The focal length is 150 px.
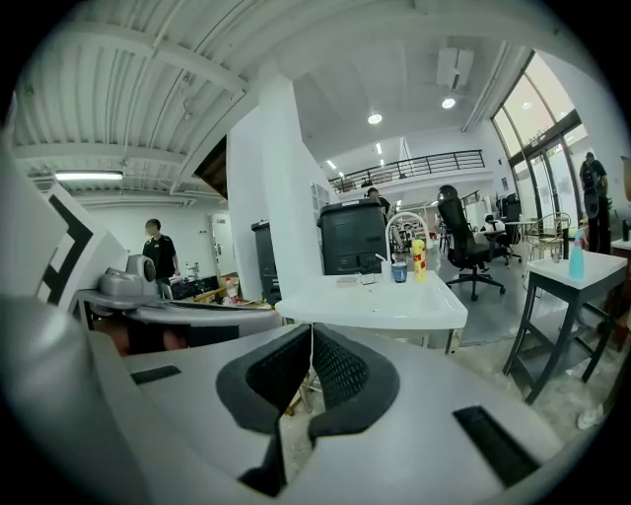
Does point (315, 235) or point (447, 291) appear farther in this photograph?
point (315, 235)

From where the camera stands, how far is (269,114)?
84.8 centimetres

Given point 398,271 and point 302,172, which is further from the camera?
point 302,172

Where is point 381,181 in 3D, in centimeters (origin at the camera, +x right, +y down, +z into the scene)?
(264.1, -265.8, 524.9)

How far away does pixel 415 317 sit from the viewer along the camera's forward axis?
1.193ft

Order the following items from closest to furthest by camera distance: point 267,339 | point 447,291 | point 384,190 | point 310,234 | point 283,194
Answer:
point 267,339 → point 447,291 → point 283,194 → point 310,234 → point 384,190

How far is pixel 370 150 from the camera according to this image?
5.054 meters

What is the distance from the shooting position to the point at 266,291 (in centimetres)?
149.8

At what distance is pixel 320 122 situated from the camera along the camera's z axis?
13.327 feet

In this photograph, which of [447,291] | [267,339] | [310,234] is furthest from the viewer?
[310,234]

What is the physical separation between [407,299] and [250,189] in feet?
5.962

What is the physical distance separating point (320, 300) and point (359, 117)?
5.789m

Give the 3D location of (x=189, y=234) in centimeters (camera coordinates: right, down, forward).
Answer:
(-322.4, -40.2, 320.7)

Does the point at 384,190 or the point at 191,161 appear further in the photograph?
the point at 384,190

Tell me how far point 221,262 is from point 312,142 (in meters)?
5.274

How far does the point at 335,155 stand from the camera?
533.6 cm

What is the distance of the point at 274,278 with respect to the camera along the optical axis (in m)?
1.412

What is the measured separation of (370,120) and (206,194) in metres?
5.588

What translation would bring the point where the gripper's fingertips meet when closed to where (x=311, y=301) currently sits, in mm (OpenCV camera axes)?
(-5, 176, 532)

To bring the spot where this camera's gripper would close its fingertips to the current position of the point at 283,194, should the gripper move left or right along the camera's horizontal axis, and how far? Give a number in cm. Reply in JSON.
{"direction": "left", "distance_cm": 17.6}

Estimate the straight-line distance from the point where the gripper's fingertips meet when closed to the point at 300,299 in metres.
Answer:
0.599

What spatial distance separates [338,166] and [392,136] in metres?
2.475

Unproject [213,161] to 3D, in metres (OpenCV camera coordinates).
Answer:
(-1.721, -1.521, 2.048)

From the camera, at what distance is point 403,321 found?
1.237ft

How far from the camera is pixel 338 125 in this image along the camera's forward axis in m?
4.209

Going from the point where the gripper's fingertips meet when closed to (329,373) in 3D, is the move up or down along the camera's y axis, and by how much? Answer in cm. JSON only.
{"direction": "down", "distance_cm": 2.8}

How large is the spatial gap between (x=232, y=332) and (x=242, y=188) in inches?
72.07
